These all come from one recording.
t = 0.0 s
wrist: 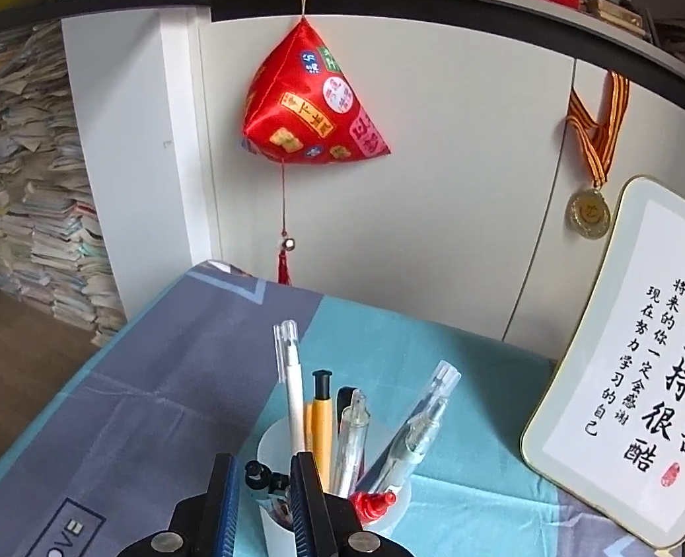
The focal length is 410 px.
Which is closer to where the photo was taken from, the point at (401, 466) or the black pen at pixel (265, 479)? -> The black pen at pixel (265, 479)
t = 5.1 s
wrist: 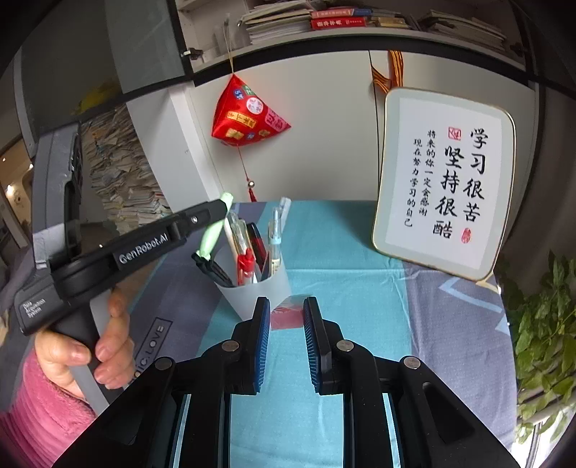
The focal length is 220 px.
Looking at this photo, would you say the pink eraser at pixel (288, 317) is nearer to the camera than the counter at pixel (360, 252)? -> Yes
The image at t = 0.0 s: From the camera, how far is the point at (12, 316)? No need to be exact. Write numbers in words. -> One hundred twelve centimetres
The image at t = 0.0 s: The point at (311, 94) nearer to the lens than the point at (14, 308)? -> Yes
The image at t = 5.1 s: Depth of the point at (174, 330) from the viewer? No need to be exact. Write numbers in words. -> Twenty-seven centimetres
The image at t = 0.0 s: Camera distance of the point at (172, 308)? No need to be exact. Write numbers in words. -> Forty centimetres
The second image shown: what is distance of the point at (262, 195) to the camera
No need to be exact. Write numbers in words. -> Seventy-two centimetres
